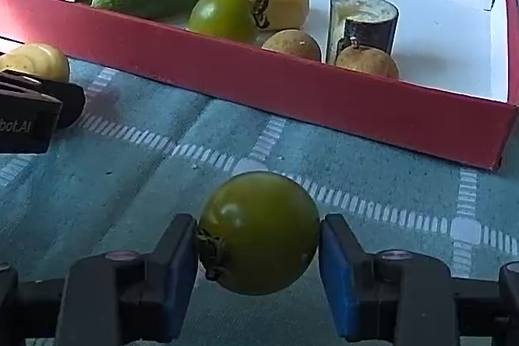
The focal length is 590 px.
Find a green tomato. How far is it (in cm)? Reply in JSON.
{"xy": [259, 233], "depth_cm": 13.1}
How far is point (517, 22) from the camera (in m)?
0.30
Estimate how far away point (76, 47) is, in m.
0.29
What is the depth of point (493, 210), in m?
0.23
